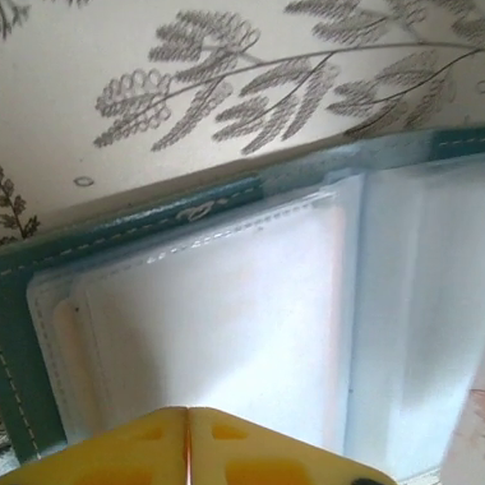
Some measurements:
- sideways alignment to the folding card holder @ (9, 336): left: 31 millimetres
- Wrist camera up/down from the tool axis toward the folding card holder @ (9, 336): up
